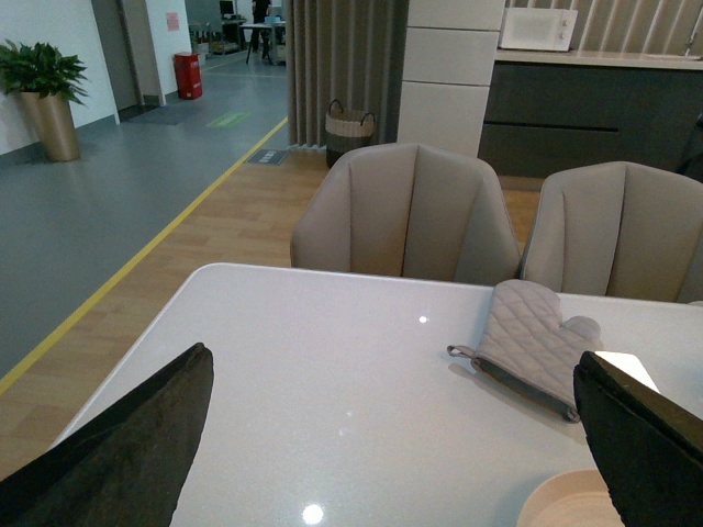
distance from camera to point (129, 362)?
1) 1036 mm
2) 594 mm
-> 2
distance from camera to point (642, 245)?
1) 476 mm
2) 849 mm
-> 2
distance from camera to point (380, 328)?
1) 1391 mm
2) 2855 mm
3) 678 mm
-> 3
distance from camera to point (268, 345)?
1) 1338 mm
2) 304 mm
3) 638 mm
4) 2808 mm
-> 3
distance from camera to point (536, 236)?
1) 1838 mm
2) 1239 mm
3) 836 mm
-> 3
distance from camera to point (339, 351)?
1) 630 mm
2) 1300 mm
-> 1
